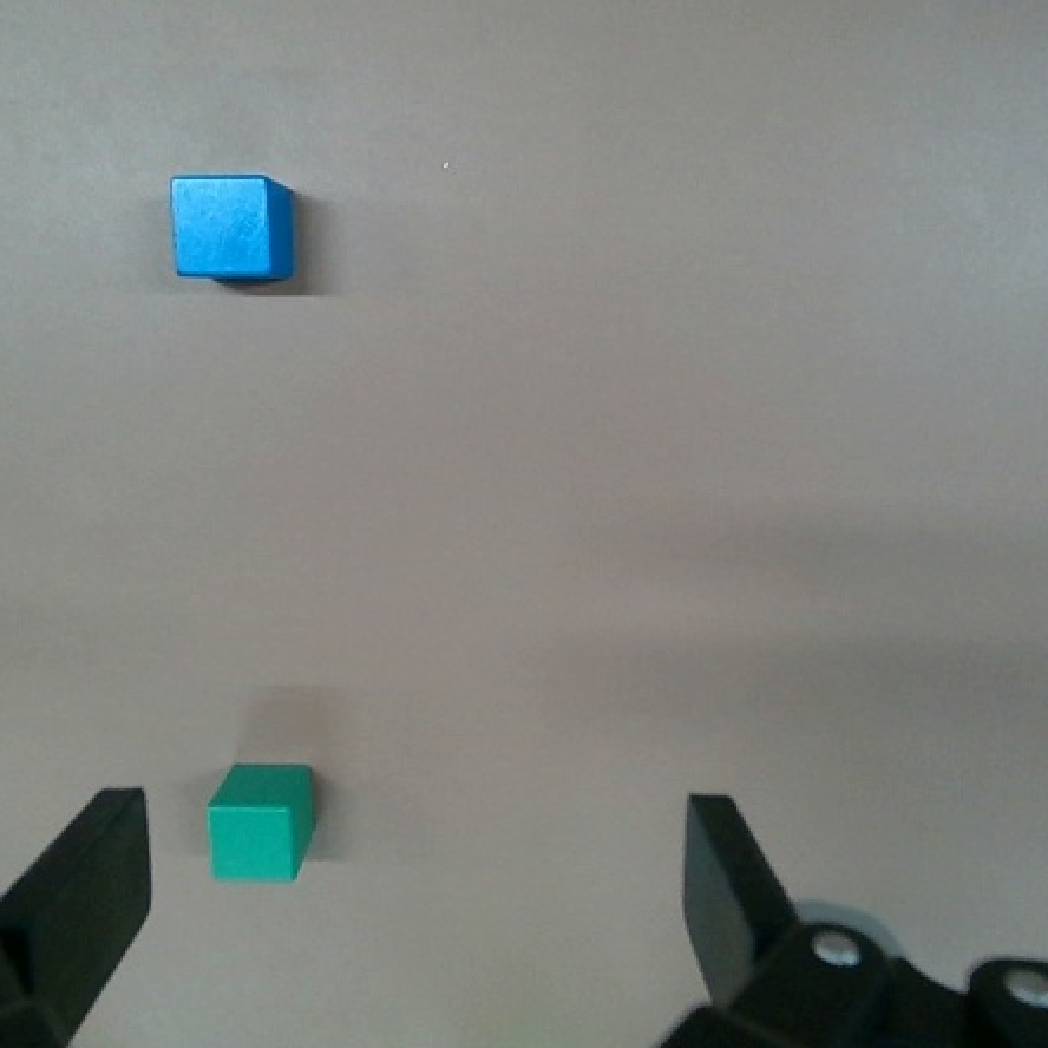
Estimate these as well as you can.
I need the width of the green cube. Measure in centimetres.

Maybe 6.1 cm.

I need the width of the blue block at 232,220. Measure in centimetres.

Maybe 6.1 cm.

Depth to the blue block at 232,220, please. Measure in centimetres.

Roughly 45.3 cm from the viewpoint.

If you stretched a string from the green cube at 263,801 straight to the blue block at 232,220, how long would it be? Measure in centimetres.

About 32.6 cm.

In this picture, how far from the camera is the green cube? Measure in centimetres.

It's about 53.1 cm away.

